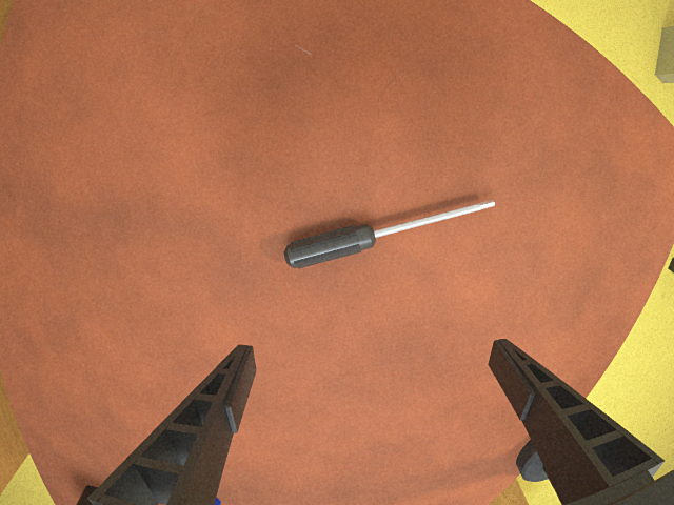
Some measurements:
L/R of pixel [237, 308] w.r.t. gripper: left
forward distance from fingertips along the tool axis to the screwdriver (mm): 79
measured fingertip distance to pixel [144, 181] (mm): 173
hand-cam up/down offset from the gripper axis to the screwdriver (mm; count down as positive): -24
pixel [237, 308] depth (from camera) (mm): 220
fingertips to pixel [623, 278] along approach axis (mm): 100
